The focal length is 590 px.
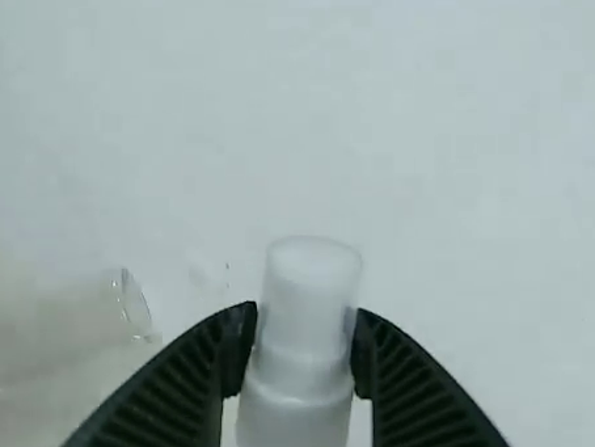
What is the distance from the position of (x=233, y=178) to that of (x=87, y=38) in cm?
10.4

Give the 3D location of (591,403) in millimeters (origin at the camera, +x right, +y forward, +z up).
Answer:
(148, 288, -90)

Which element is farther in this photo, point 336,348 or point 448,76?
point 448,76

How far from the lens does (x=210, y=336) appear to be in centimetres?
12.1

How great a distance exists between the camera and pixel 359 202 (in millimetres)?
302

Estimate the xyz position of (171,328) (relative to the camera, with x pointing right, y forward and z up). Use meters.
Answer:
(-0.064, 0.298, -0.053)

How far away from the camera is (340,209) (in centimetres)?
30.2

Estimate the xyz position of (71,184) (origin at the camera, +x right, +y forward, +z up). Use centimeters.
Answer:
(-11.5, 30.8, 2.0)

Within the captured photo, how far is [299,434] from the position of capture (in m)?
0.13

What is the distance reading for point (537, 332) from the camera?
29.3 cm

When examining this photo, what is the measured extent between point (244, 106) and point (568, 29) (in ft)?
0.56

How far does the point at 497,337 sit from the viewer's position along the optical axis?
0.29 metres

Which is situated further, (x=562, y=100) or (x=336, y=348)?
(x=562, y=100)

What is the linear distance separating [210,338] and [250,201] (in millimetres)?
188

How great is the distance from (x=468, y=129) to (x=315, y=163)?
8.1 cm

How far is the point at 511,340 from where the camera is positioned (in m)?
0.29

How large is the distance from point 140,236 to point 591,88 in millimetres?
243

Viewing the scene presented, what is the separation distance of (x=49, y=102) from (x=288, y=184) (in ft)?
0.42

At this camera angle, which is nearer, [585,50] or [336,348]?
[336,348]

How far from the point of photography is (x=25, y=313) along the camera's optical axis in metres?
0.30

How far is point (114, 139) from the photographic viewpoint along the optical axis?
12.19 inches
